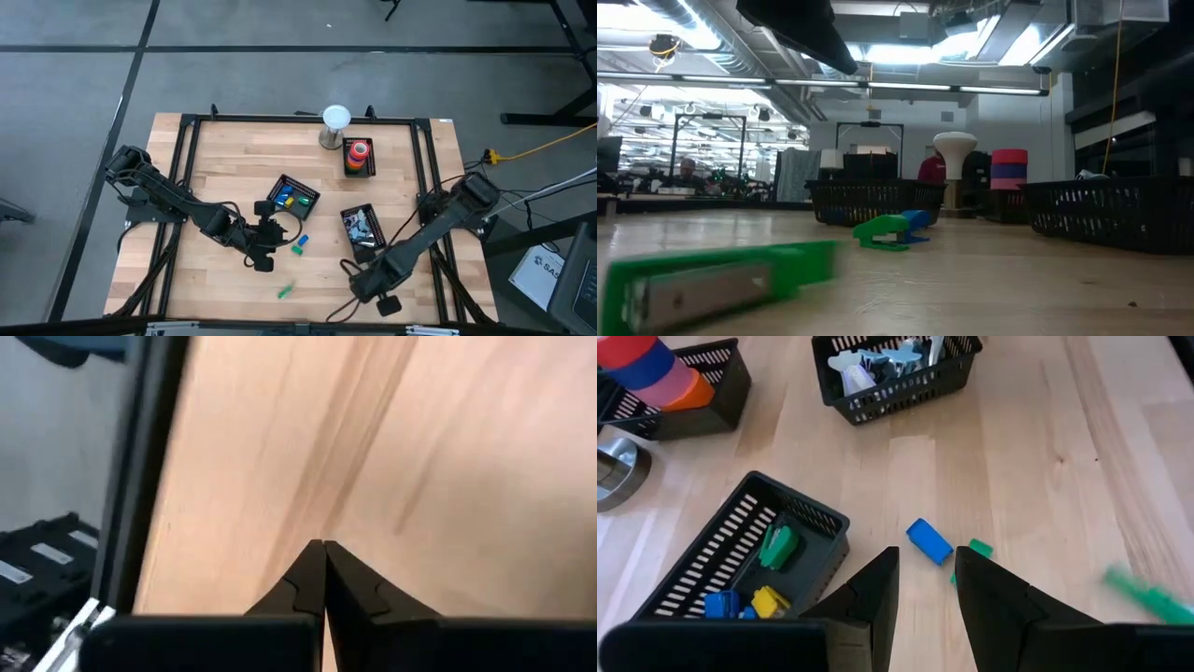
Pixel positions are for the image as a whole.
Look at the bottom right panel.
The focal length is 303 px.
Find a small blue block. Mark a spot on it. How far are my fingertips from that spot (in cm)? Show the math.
Where the fingertips would meet: at (926, 560), depth ≈ 11.0 cm
Small blue block: at (930, 541), depth ≈ 24.3 cm
Ahead = object depth - fingertip depth = 24.3 - 11.0 = 13.3 cm
Right of the fingertips ≈ 1.6 cm
Down from the fingertips ≈ 0.9 cm
Total distance = √(ahead² + right² + down²) = √(13.3² + 1.6² + 0.9²) = 13.4 cm
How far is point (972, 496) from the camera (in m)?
0.272
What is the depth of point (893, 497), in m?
0.288
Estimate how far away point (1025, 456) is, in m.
0.279
